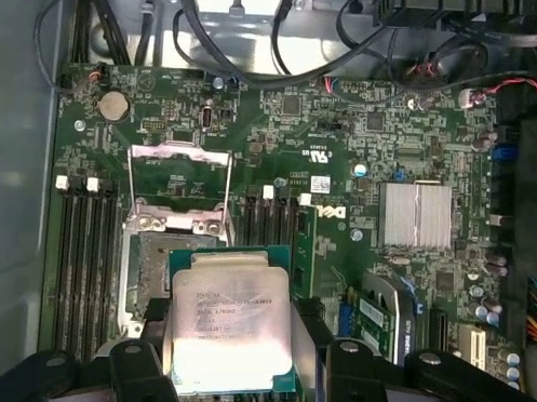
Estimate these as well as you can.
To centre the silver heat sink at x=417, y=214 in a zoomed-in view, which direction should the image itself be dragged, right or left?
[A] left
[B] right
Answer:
[A]
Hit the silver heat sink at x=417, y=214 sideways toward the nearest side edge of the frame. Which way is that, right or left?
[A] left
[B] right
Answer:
[B]
